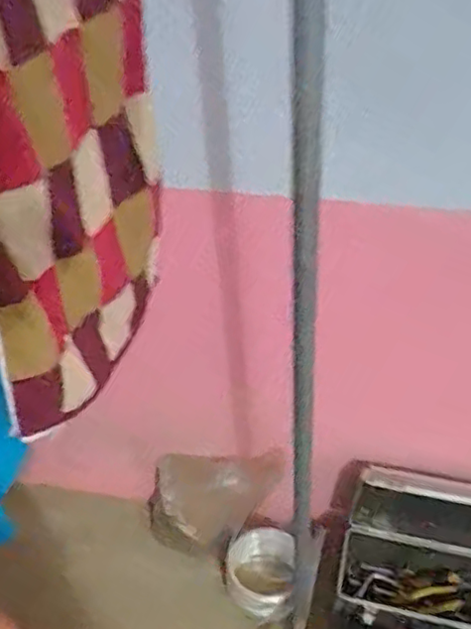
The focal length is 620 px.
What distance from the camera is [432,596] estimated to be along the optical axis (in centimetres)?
115.6

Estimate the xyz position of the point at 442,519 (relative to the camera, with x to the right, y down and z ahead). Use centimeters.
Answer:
(40.0, 40.0, 116.9)

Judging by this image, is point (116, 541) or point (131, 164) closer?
point (131, 164)

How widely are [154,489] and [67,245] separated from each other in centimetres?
81.8

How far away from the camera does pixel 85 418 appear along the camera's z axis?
131.0 cm

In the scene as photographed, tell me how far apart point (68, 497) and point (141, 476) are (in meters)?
0.173

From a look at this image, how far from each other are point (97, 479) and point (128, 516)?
0.346 feet

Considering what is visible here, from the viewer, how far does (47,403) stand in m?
0.651

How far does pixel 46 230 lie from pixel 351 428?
2.632ft

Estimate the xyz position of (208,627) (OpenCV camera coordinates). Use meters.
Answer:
(-0.053, 0.633, 1.163)

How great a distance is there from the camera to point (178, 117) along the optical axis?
2.697 feet

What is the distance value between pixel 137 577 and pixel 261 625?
0.278m

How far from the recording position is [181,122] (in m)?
0.821

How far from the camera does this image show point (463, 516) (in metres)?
1.148

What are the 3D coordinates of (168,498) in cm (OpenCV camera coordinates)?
(-14.5, 40.0, 128.7)

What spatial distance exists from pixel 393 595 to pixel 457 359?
0.507 metres

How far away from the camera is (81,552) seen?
1255 mm

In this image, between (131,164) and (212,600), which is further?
(212,600)

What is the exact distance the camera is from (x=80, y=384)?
2.176 ft

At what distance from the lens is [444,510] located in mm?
1173
